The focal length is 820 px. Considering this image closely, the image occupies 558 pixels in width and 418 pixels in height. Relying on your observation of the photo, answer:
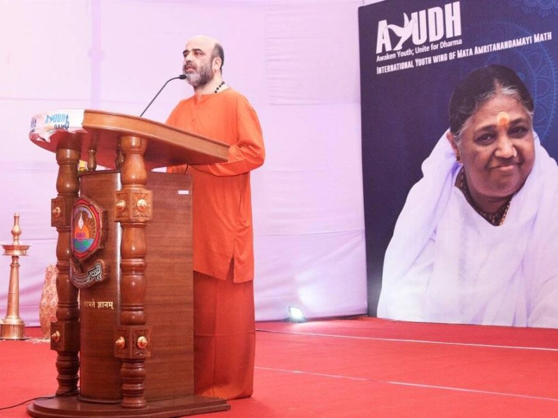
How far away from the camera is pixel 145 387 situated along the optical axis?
297 cm

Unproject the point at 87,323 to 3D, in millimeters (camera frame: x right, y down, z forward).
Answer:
(-700, 419, 3012)

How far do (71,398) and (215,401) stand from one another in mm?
539

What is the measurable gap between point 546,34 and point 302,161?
2559mm

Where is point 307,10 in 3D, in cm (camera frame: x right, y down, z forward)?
(28, -201, 831)

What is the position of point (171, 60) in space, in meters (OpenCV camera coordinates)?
(-1.03, -1.41, 7.83)

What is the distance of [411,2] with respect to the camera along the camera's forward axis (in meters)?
8.05

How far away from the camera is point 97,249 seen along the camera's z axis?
9.58 ft

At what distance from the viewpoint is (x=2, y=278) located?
7.25 meters

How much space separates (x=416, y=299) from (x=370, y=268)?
27.0 inches

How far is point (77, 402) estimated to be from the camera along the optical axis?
2993 mm

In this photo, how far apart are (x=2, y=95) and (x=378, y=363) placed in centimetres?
443

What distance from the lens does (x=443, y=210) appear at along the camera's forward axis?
7639 millimetres

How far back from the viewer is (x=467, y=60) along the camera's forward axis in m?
7.57

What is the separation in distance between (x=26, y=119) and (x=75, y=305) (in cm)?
456

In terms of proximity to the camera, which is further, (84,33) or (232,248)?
(84,33)

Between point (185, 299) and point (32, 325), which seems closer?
point (185, 299)

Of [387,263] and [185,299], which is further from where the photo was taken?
[387,263]

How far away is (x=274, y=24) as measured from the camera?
323 inches

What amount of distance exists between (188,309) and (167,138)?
2.16 ft

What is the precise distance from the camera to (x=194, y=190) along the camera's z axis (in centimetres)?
341
